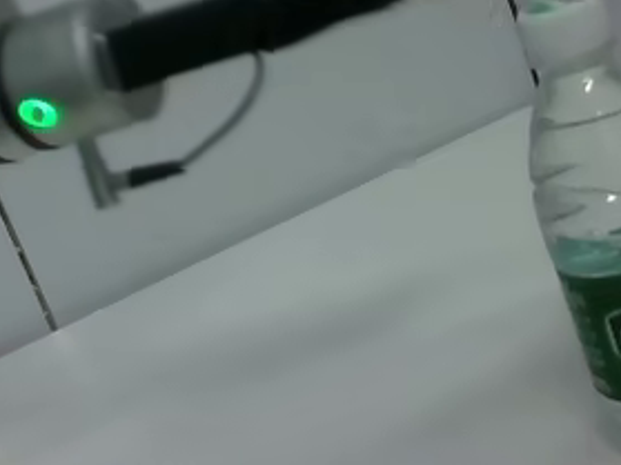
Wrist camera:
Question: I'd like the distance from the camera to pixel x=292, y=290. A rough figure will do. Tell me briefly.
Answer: Around 84 cm.

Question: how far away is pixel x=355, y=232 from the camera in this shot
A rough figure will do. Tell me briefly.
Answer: The depth is 90 cm.

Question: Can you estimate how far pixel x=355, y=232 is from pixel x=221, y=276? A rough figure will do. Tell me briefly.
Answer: Straight line: 9 cm.

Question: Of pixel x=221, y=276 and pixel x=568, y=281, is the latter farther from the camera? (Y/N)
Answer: N

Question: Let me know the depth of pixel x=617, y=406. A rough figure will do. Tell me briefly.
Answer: I'd say 51 cm.

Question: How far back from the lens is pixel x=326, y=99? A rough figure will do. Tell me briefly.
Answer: 96 cm or so.

